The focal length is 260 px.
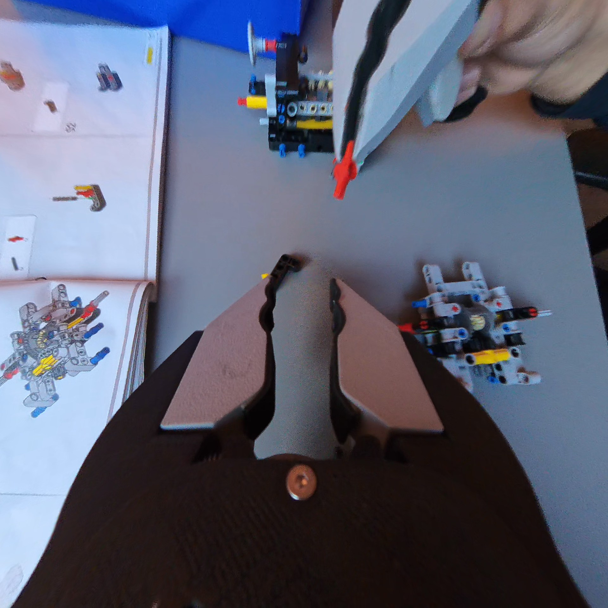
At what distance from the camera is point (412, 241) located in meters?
0.206

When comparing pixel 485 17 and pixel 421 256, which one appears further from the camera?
pixel 421 256

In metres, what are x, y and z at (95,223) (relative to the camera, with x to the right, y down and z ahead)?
(-0.147, -0.057, 0.180)

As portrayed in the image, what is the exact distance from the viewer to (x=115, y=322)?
153mm

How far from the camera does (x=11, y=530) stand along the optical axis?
126 millimetres

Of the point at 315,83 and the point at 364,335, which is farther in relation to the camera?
the point at 315,83

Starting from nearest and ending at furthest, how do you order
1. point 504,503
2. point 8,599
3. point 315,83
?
point 504,503 → point 8,599 → point 315,83

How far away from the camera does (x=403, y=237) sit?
206 millimetres

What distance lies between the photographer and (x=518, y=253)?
0.211 metres

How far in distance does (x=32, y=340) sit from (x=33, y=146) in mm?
157

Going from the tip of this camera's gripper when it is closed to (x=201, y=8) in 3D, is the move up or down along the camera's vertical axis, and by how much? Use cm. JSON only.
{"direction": "up", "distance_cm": 24.2}

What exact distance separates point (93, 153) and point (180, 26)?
0.157 m

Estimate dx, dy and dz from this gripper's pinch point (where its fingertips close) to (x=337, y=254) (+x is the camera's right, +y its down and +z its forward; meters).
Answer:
(0.026, -0.023, 0.044)

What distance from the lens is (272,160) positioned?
0.216 m

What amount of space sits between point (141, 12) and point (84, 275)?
0.842 feet

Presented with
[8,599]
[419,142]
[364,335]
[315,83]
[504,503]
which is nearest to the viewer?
[504,503]

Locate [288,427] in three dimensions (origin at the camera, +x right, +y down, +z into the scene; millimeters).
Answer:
(-10, 77, 159)

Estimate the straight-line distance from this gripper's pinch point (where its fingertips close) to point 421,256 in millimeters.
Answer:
109

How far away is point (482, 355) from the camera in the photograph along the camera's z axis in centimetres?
15.7

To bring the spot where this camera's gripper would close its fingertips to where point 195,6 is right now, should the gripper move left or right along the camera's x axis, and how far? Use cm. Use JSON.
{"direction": "left", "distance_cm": 9.4}

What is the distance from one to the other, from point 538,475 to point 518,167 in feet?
0.834

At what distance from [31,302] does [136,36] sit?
26.2cm

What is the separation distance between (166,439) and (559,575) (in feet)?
0.257

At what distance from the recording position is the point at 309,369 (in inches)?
6.71

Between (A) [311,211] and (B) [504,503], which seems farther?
(A) [311,211]

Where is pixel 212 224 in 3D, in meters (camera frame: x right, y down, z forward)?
(-0.069, -0.061, 0.194)

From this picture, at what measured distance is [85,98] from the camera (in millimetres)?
211
